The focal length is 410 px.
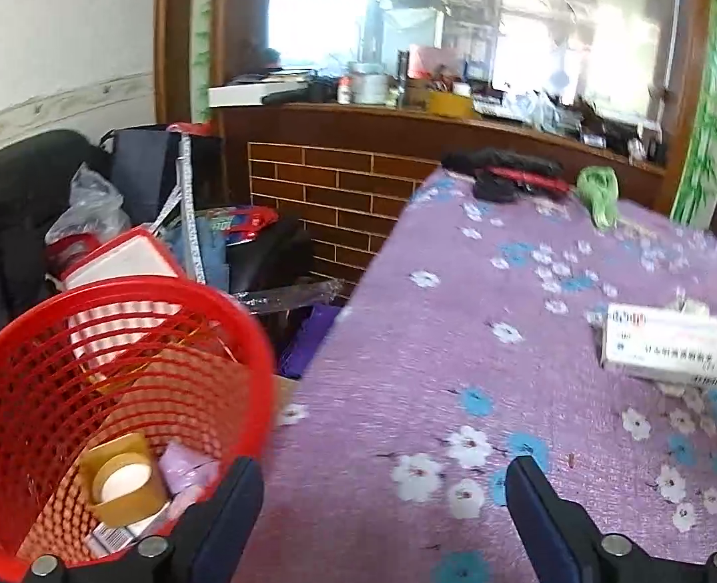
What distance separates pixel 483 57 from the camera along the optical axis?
919 millimetres

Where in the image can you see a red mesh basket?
(53, 376)

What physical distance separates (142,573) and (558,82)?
1.160 metres

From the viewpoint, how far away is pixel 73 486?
0.796 feet

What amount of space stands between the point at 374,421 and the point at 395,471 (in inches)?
1.29

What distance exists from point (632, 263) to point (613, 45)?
0.775m

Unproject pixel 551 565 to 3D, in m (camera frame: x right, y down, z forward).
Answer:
(0.041, 0.057, 0.066)

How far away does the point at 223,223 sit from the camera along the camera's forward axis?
3.282ft

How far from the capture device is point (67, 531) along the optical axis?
0.723ft

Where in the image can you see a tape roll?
(121,483)

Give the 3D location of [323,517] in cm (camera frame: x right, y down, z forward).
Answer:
(-1.6, 9.5, 15.5)

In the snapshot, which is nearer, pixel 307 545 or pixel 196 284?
pixel 307 545

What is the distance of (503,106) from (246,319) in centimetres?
87.2

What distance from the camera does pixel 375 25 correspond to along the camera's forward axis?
3.252 ft

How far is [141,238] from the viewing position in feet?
2.536

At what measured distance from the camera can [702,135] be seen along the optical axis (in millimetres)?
764

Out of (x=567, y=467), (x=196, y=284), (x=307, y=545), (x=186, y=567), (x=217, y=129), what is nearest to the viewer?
(x=186, y=567)

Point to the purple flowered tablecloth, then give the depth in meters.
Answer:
(454, 344), 0.267 meters

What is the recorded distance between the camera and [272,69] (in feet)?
3.686

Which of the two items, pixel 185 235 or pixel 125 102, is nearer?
pixel 185 235
